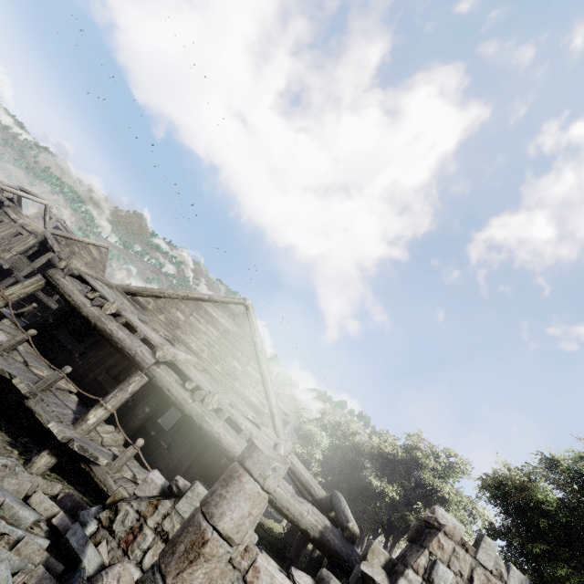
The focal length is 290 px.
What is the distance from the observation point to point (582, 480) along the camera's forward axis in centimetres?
759

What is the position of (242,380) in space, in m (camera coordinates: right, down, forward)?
(-1.78, 3.15, 10.43)

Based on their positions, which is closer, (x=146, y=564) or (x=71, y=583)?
(x=71, y=583)

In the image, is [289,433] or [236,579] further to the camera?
[289,433]

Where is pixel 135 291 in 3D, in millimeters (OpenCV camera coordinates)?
(-6176, -18, 11523)

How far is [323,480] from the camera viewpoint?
18.5 metres

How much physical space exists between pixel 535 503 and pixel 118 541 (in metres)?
9.31

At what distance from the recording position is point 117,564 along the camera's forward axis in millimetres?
3938

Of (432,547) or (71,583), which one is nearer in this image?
(71,583)

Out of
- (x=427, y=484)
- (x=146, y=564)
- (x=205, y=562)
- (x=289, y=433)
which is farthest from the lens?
(x=289, y=433)

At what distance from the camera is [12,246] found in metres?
20.0

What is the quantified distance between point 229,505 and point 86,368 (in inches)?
361

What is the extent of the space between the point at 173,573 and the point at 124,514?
2.99m

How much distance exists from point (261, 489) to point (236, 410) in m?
6.71

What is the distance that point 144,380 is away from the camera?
7695 millimetres

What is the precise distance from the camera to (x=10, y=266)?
18.4 m

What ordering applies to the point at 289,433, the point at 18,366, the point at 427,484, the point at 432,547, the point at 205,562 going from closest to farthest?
the point at 205,562, the point at 432,547, the point at 18,366, the point at 427,484, the point at 289,433

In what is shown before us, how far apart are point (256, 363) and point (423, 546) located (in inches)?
270

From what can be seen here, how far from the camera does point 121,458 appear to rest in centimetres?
677

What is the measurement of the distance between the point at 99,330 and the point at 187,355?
8.34 ft

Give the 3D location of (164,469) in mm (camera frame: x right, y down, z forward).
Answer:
(-3770, 5257, 8648)

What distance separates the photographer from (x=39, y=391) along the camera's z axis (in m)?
7.05

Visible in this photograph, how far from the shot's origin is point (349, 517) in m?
7.34
